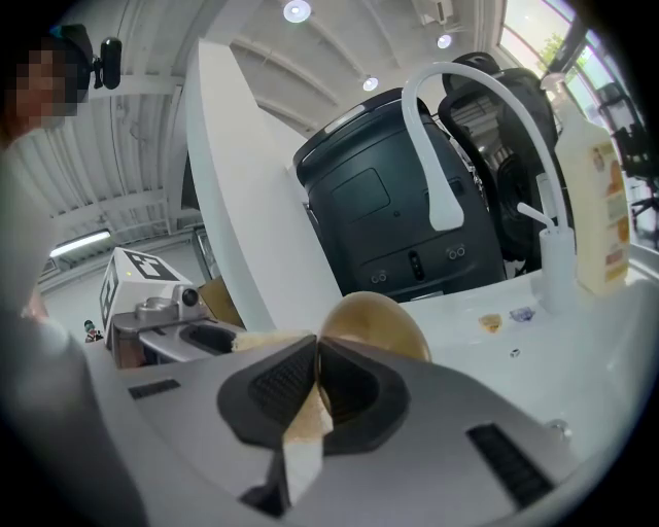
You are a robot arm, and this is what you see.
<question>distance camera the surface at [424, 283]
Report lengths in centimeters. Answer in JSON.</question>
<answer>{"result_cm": 39.6}</answer>
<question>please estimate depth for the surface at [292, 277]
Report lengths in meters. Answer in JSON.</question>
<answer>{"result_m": 0.365}</answer>
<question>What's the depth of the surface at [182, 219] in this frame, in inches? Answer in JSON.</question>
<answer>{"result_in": 90.5}</answer>
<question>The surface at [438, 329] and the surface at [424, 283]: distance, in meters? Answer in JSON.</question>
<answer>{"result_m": 0.205}</answer>
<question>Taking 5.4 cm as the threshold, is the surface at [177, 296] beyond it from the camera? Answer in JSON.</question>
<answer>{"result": true}</answer>
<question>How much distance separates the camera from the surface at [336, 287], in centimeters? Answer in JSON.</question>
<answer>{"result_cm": 47.2}</answer>
